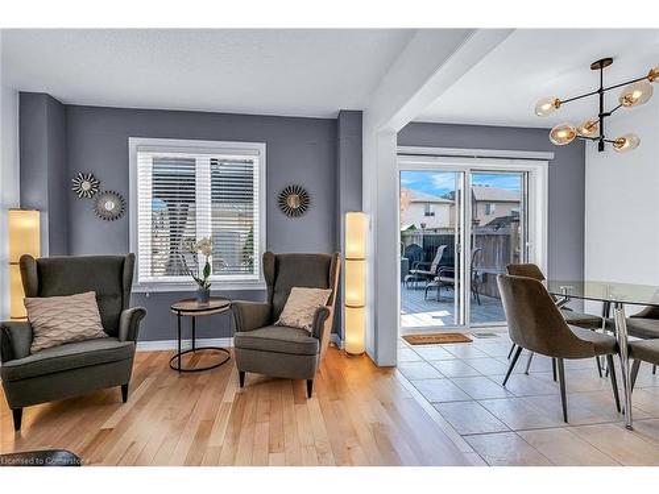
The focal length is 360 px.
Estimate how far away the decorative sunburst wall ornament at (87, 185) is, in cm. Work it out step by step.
Edge pixels: (71, 185), (100, 185)
True size ≈ 29.8 cm
Apparent size = 100 - 71 = 29 px
Depth = focal length · true size / apparent size = 360 · 29.8 / 29 = 369.9 cm
